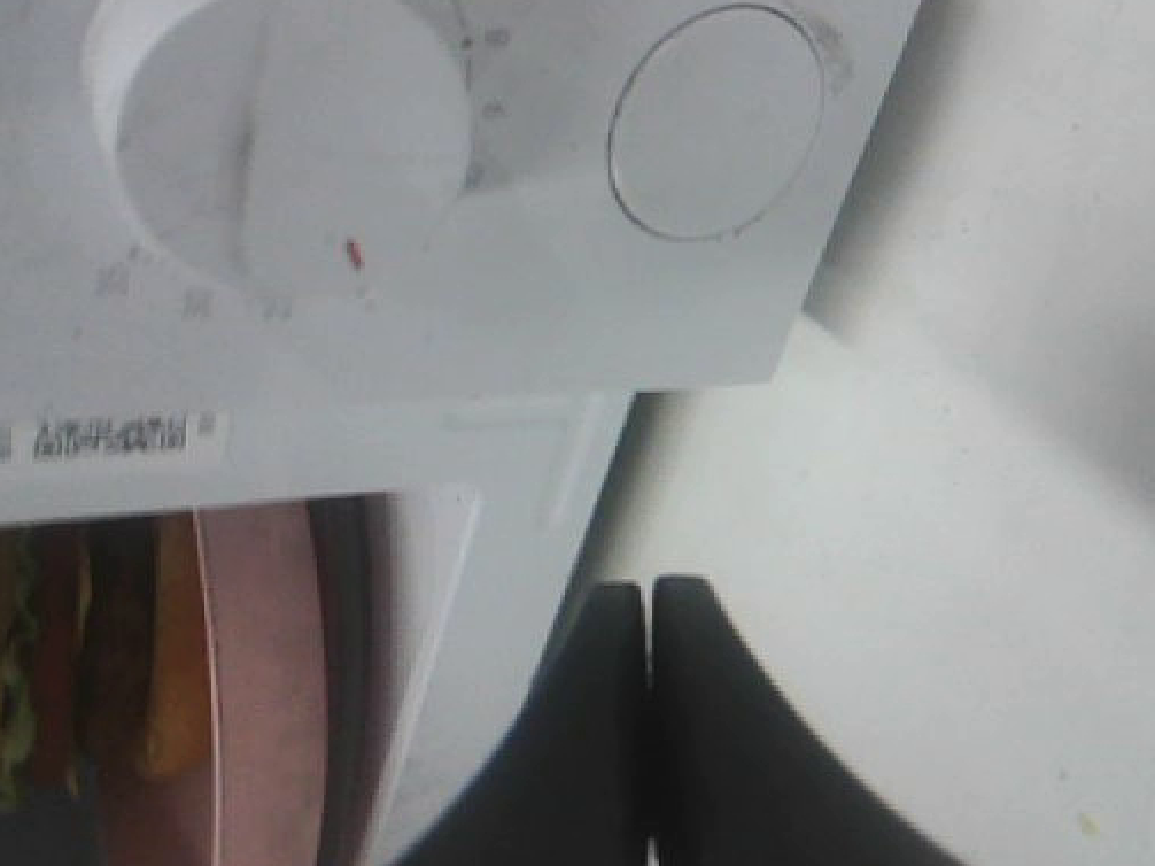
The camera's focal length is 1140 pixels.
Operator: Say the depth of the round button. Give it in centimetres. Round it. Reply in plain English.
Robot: It's 16 centimeters away.
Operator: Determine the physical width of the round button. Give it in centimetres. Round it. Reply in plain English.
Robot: I'd estimate 3 centimeters.
